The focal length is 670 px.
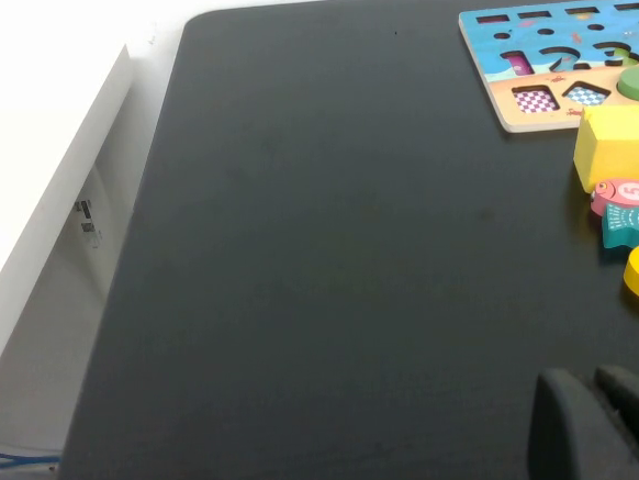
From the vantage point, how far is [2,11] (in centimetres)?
64.8

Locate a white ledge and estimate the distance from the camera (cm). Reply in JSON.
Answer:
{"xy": [52, 229], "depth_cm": 44.3}

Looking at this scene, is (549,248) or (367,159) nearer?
(549,248)

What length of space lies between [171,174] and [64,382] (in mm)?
509

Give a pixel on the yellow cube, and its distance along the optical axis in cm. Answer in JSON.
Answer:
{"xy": [619, 146], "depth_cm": 37.2}

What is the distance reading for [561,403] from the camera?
9.9 cm

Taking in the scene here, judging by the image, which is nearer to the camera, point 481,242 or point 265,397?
point 265,397

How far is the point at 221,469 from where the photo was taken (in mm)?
266

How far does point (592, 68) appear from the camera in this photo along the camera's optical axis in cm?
50.4

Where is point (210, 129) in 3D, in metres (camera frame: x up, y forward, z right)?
(0.079, 0.479, -0.078)

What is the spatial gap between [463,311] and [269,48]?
34.3cm

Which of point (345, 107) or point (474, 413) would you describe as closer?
point (474, 413)

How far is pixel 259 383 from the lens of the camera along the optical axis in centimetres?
29.8

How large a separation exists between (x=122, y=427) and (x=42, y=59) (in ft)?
1.393

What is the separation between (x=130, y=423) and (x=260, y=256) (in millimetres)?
116

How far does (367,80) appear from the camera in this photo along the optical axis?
0.519 m

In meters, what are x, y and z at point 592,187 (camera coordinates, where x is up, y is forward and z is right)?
(0.031, 0.388, 0.158)

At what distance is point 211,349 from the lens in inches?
12.42

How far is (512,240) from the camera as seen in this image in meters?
0.361
